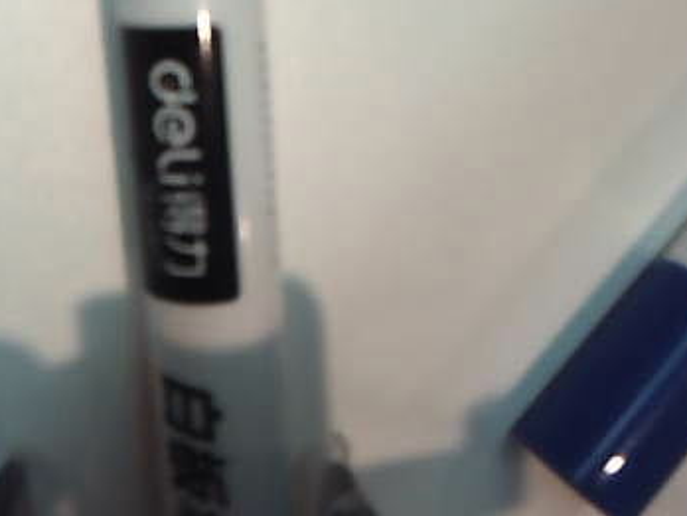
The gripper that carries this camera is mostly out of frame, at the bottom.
Query: What is the two-direction offset between the gripper axis and the black marker at (x=186, y=58), in metres?
Result: 0.002 to the right; 0.044 up
Query: State the lateral offset of the blue marker at (x=678, y=354) with respect to the gripper tips. (Unit: metres)
Result: 0.061 to the right
Query: fingertips to the blue marker at (x=678, y=354), forward component along the approach axis only, in metres? Digits only.
Result: 0.021
Query: How deep is the black marker at (x=186, y=58) relative to the fingertips, in the gripper's pointing direction, in metres? Digits only.
Result: 0.014
Query: Hand frame: the blue marker at (x=678, y=354)'s up/down offset from the tool axis, in metres?
Result: 0.001 up
